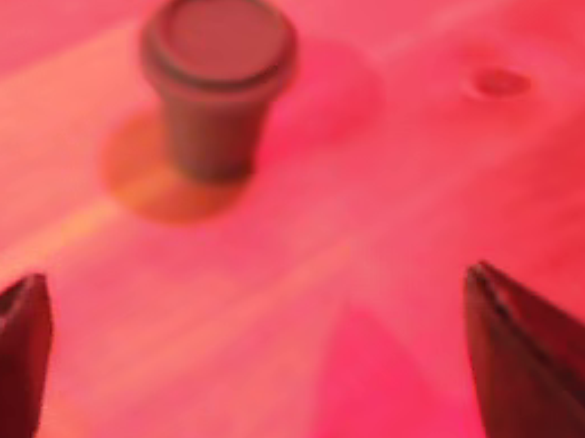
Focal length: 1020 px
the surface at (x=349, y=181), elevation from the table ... 0.0 cm
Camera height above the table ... 19.7 cm
